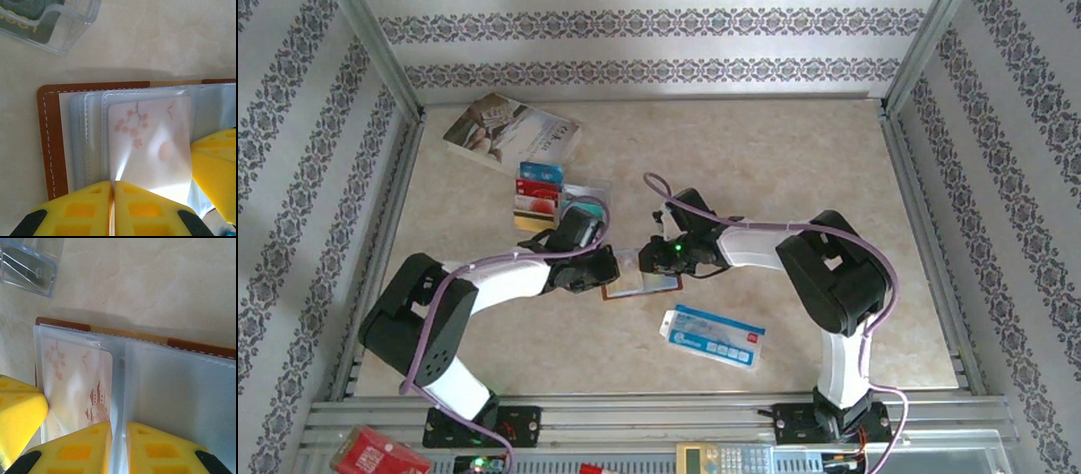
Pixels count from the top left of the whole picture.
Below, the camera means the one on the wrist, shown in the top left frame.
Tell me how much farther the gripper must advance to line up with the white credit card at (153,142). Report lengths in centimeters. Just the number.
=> 1.5
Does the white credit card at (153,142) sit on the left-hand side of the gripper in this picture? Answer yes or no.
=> no
